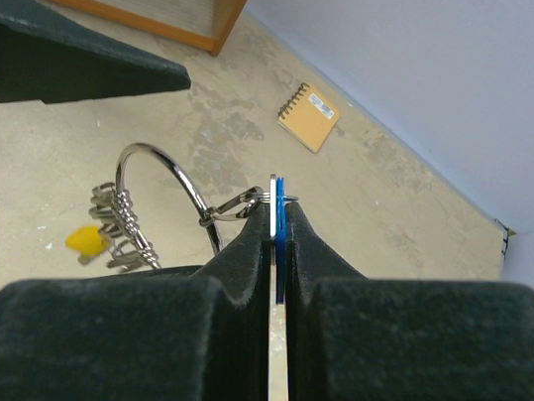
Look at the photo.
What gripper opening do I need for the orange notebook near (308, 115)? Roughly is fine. 84 millimetres.
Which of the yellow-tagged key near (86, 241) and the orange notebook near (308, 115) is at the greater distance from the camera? The orange notebook.
